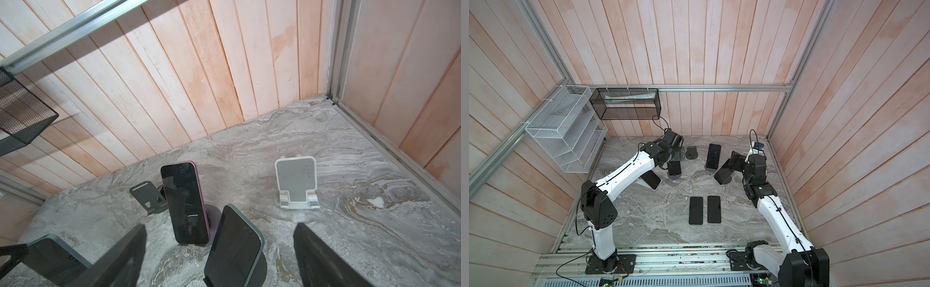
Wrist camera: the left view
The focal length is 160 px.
Is it pixel 326,200 or the dark-green phone @ 234,248 that's closer to the camera?
the dark-green phone @ 234,248
Is it pixel 178,97 or the white stand @ 296,183 that's closer to the camera?
the white stand @ 296,183
Is it pixel 238,102 or pixel 375,256 that's closer to the camera?
pixel 375,256
Is it pixel 313,111 or pixel 104,147 that's closer to the camera?
pixel 313,111
